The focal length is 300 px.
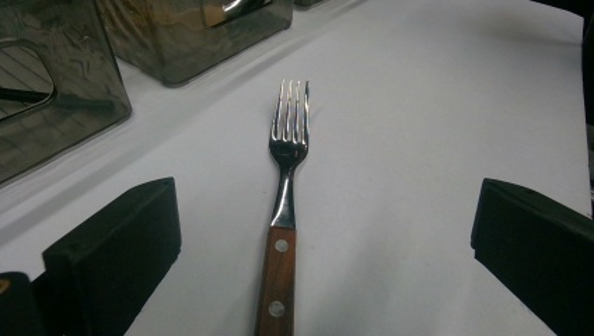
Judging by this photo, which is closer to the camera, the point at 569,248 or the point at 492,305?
the point at 569,248

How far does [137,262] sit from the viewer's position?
6.8cm

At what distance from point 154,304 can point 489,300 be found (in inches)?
5.73

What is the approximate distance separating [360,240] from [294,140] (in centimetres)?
7.2

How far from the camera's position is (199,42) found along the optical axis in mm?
210

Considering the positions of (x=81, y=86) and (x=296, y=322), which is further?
(x=81, y=86)

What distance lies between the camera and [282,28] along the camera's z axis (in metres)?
0.287

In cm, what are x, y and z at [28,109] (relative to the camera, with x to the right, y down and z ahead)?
(-12.5, -2.7, 14.1)

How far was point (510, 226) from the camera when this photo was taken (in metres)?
0.072

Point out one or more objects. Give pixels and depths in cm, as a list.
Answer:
- fork (283, 210): 15.0 cm

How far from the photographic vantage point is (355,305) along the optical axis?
12.9 cm

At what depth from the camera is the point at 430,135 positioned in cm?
21.1

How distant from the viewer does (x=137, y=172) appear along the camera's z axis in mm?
162

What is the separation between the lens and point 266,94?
0.220 metres

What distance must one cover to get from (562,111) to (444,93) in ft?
0.329

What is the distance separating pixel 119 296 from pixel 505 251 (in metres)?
0.089

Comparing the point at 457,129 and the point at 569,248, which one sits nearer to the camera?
the point at 569,248

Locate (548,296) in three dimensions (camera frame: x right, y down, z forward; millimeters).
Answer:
(54, 28, 64)
